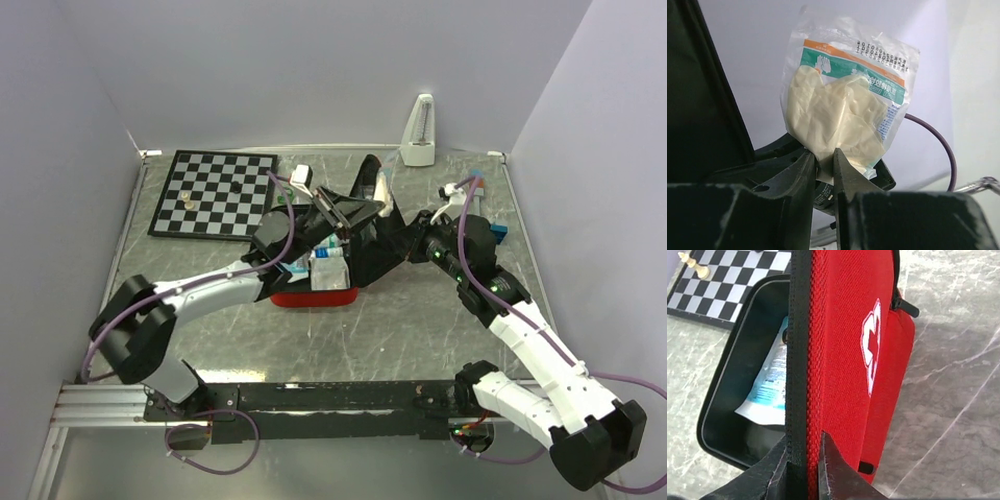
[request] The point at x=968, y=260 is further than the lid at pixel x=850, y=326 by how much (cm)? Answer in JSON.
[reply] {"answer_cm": 26.9}
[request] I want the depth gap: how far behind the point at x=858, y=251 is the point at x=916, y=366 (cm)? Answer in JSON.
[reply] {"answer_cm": 23.9}
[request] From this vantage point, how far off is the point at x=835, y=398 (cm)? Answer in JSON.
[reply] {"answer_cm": 14.4}
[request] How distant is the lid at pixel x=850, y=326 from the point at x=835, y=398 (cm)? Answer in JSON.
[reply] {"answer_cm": 3.6}
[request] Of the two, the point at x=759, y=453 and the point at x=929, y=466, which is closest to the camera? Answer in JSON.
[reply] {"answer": "point at x=929, y=466"}
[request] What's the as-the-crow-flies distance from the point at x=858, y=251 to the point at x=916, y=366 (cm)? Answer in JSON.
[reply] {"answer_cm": 26.0}
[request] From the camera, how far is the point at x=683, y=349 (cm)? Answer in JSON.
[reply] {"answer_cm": 63.7}
